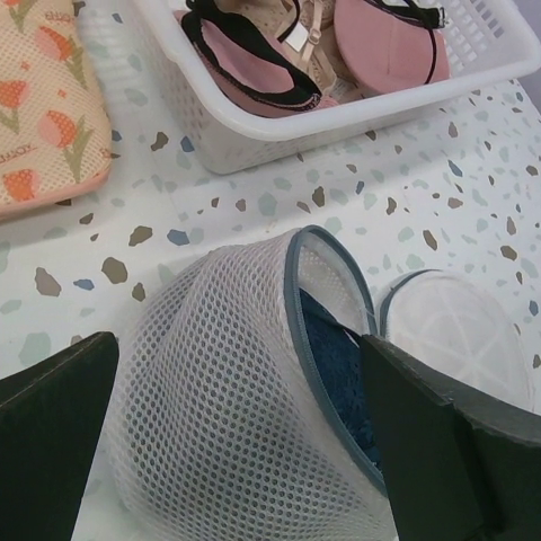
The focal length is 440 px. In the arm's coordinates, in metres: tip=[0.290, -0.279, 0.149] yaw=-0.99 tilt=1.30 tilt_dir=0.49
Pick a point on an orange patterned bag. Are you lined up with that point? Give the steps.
Orange patterned bag: pixel (2, 132)
Spot straight below the gripper: (208, 372)
Offset right in the picture ≈ -0.118 m
Offset up in the picture ≈ 0.143 m
Picture right, in the arm's axes = (cos(yaw), sin(yaw)) = (cos(-0.99), sin(-0.99)) = (0.549, -0.836)
Picture up, in the arm's axes = (-sin(yaw), cos(yaw)) = (0.836, 0.549)
Move = offset right × picture right + offset up × picture up = -0.118 × (0.549, -0.836) + 0.143 × (0.836, 0.549) = (0.055, 0.177) m
New position = tip + move = (0.290, -0.279) + (0.055, 0.177) = (0.345, -0.102) m
Length of the move = √(0.055² + 0.177²) = 0.185 m
Lined up (within 0.02 m)? 0.185 ≥ 0.02, so no
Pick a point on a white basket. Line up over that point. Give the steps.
White basket: pixel (494, 47)
Spot straight below the gripper: (208, 372)
Offset right in the picture ≈ 0.255 m
Offset up in the picture ≈ 0.323 m
Picture right, in the arm's axes = (cos(yaw), sin(yaw)) = (cos(-0.99), sin(-0.99)) = (0.549, -0.836)
Picture up, in the arm's axes = (-sin(yaw), cos(yaw)) = (0.836, 0.549)
Move = offset right × picture right + offset up × picture up = 0.255 × (0.549, -0.836) + 0.323 × (0.836, 0.549) = (0.410, -0.036) m
New position = tip + move = (0.290, -0.279) + (0.410, -0.036) = (0.700, -0.315) m
Length of the move = √(0.410² + (-0.036)²) = 0.412 m
Lined up before the move (within 0.02 m)? 0.412 ≥ 0.02, so no
